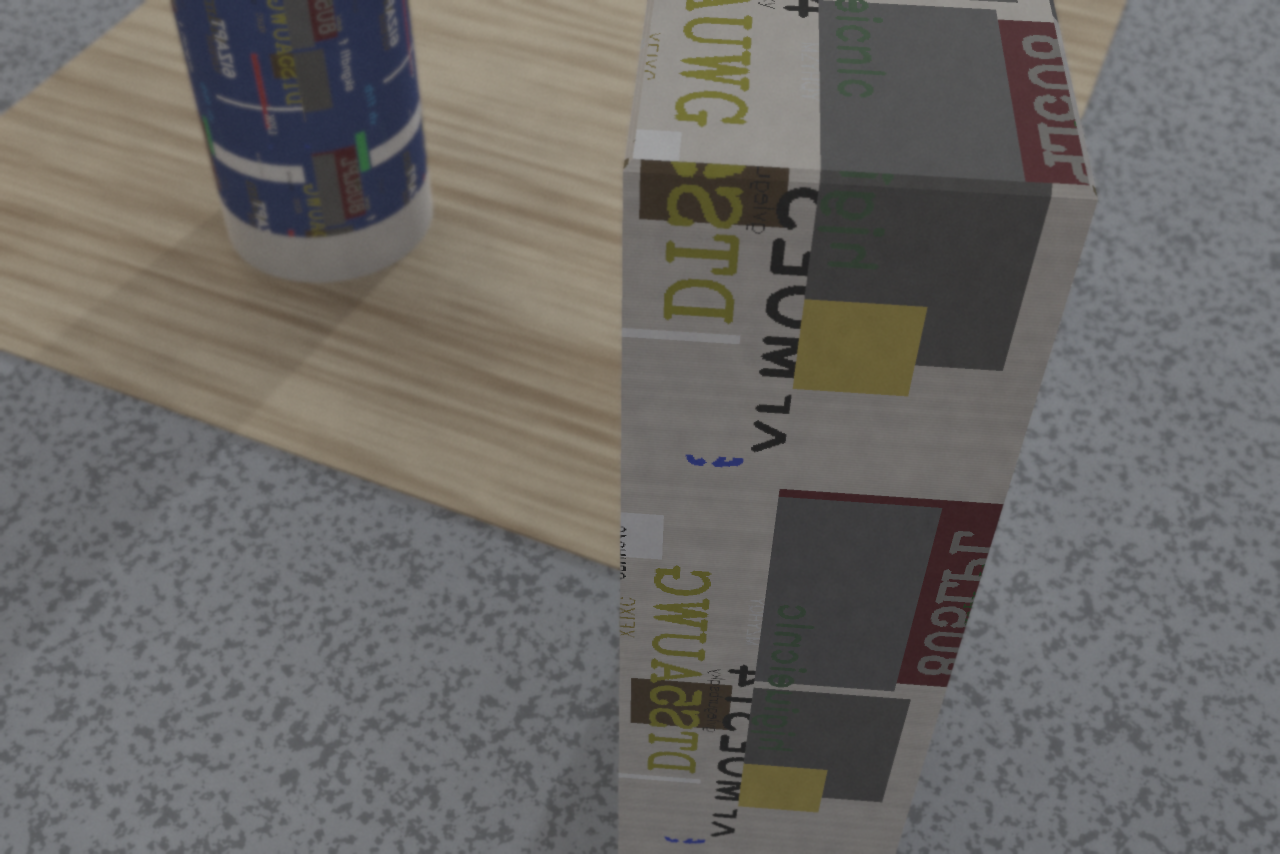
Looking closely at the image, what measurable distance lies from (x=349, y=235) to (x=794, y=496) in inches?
9.38

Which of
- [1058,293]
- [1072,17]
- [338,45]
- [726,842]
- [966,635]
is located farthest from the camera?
[1072,17]

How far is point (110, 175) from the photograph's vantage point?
403 mm

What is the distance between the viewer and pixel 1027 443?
1.114ft

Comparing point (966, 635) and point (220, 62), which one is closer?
point (966, 635)

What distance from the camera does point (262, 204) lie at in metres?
0.357

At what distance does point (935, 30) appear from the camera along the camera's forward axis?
13.6 cm

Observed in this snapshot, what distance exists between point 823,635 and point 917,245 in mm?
59

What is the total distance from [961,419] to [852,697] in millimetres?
51

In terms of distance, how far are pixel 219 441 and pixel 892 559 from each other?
0.719ft

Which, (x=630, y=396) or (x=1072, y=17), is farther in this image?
(x=1072, y=17)

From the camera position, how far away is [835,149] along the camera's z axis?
123 millimetres

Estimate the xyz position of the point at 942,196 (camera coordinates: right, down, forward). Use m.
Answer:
(0.025, -0.019, 0.121)

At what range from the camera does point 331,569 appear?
311 millimetres

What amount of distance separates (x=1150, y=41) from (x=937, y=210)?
379mm

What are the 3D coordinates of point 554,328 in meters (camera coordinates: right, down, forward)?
(-0.022, -0.025, 0.363)

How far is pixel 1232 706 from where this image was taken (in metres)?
0.291

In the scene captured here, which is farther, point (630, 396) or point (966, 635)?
point (966, 635)

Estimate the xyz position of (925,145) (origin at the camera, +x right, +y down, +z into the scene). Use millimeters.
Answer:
(25, -24, 124)

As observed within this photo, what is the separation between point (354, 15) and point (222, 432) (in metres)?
0.101

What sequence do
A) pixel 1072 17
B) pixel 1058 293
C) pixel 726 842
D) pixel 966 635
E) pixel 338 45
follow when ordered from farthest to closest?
1. pixel 1072 17
2. pixel 338 45
3. pixel 966 635
4. pixel 726 842
5. pixel 1058 293

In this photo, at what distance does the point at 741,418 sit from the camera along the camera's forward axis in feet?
0.469

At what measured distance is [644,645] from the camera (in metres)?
0.173
